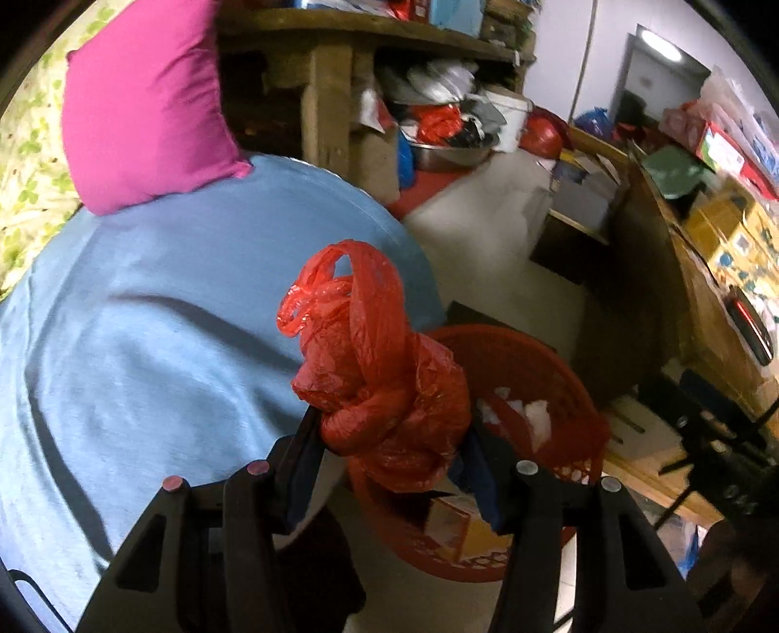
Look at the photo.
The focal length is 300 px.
Prompt: I need to know whether the knotted red plastic bag @ (378, 385) is too wide for fingers that open to 35mm. Is it? Yes or no?
Response: yes

Prompt: The location of the knotted red plastic bag @ (378, 385): how do I move the cardboard box @ (451, 524) there, using the camera's left/right, up/down and forward/back?
Response: left: 53mm, up: 134mm and back: 104mm

